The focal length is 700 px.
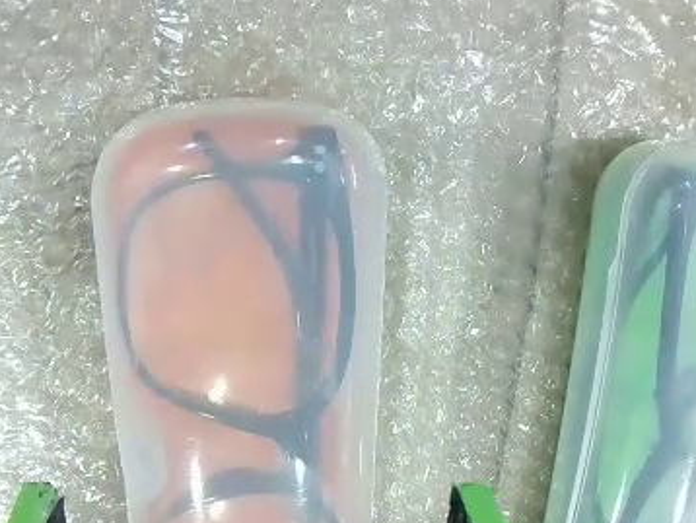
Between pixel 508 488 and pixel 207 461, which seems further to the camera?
pixel 508 488

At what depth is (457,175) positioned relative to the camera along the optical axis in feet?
0.564

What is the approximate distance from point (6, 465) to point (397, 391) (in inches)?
4.22

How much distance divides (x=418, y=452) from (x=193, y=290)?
0.081 metres

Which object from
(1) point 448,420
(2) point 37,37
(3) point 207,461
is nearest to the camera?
(2) point 37,37

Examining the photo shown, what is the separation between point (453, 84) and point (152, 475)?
0.401ft

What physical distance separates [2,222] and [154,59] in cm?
5.2

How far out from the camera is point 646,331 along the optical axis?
0.558 ft

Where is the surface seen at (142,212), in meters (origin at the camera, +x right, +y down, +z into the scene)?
(-0.045, -0.011, 0.151)

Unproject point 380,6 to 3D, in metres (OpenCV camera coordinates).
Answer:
(0.008, -0.059, 0.156)

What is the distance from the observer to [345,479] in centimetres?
18.5

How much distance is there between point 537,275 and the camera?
184mm

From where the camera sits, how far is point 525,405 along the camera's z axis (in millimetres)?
194

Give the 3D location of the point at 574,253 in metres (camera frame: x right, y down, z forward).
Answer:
(0.061, -0.003, 0.184)

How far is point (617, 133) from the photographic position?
0.176m

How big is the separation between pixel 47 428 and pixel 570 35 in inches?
6.56

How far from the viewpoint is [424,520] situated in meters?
0.198

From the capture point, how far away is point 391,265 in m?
0.174

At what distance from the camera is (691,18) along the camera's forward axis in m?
0.168

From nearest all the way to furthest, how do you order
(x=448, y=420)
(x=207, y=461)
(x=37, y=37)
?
(x=37, y=37), (x=207, y=461), (x=448, y=420)

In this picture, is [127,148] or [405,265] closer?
[127,148]

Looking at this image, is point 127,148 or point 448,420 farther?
point 448,420

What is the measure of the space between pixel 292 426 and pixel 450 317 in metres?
0.050
